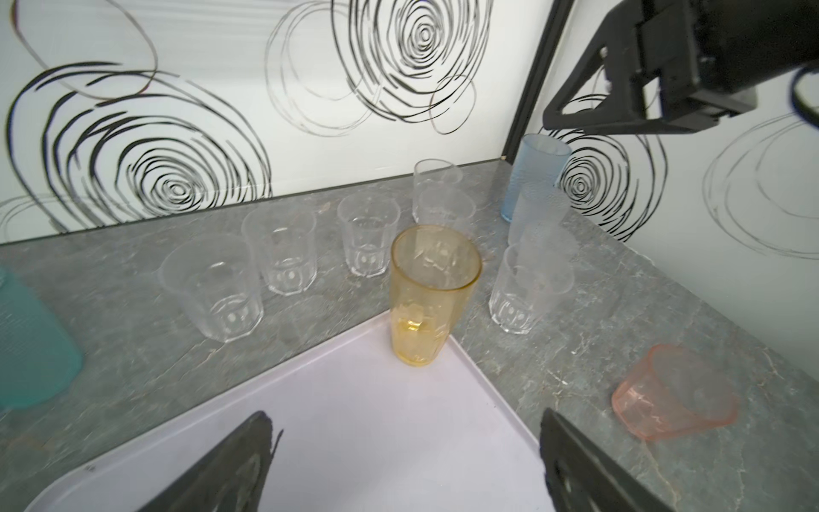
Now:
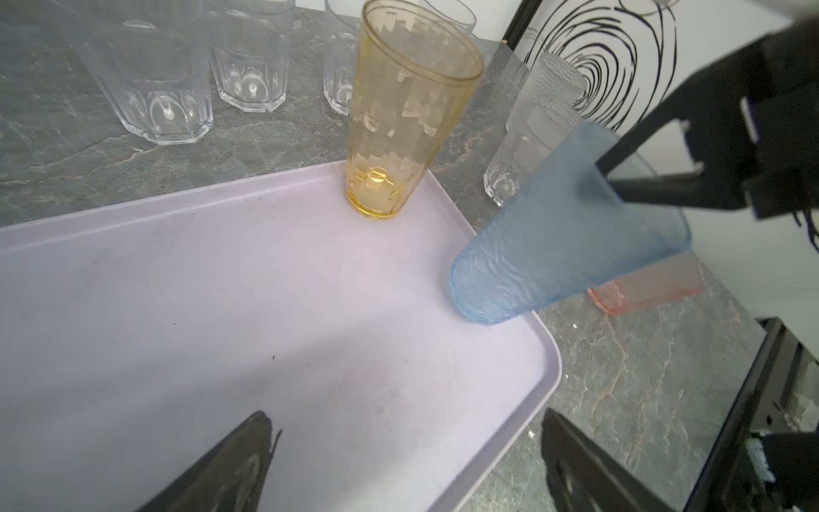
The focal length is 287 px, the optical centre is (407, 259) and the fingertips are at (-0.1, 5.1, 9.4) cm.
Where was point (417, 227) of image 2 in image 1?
[444, 374]
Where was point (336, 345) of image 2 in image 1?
out of view
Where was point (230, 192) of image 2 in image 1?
[275, 374]
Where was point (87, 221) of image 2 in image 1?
[176, 424]
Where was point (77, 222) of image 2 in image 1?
[171, 427]
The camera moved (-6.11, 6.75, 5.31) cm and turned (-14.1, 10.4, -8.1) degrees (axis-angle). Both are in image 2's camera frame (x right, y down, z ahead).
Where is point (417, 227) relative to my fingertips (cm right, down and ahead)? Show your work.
Same point in image 1: (444, 374)
Lens distortion: small, but non-square pixels can throw off triangulation
Estimated depth ≈ 29.4 cm
Right of the camera ≈ 1.1 cm
Down from the camera ≈ -3.1 cm
From the fingertips = (right, down, depth) - fingertips = (1.1, -3.1, 29.4) - (-0.1, 5.1, 9.4) = (1.2, -8.2, 20.0) cm
Between the fingers? no
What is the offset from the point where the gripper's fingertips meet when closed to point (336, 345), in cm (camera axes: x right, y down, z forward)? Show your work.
Same point in image 1: out of view, so can't triangulate
Estimated depth ≈ 21.0 cm
Right of the camera ≈ -5.2 cm
Down from the camera ≈ 5.8 cm
From the fingertips = (right, down, depth) - fingertips = (-5.2, 5.8, 21.0) - (-0.1, 5.1, 9.4) = (-5.1, 0.7, 11.6) cm
Between the fingers? no
